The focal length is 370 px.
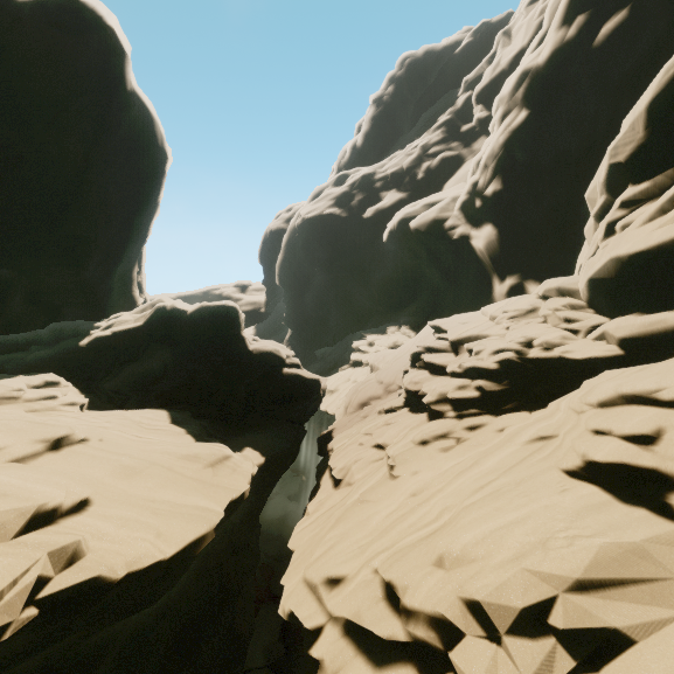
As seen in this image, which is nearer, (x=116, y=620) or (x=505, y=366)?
(x=116, y=620)

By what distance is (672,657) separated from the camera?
4.01 metres

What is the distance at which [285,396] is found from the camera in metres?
17.0

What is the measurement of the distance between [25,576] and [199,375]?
1169cm

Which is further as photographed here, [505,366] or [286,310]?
[286,310]

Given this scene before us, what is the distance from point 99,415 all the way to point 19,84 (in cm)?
2349

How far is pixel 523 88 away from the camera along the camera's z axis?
28377 mm

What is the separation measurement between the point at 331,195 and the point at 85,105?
41.2 metres

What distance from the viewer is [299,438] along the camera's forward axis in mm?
16300

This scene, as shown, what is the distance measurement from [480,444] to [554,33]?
107 ft

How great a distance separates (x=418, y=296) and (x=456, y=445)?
33169 mm

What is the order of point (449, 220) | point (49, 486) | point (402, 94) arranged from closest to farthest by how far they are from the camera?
point (49, 486)
point (449, 220)
point (402, 94)

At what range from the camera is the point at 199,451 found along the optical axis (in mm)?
10028

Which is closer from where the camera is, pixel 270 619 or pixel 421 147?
pixel 270 619

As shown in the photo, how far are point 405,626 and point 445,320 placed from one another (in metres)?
13.1

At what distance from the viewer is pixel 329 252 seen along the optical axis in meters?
56.4

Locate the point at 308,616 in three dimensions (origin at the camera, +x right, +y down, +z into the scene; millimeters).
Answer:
(-537, 5374, 7173)

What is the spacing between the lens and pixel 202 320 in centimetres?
1628

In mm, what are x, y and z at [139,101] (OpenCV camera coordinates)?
(-13977, -16717, 26634)

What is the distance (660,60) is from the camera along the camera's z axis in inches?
844

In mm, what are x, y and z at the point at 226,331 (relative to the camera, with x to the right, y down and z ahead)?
(-4716, -248, 15932)

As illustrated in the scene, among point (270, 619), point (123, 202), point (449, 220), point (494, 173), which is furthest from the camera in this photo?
point (449, 220)

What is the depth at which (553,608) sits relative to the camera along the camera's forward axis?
4.73m
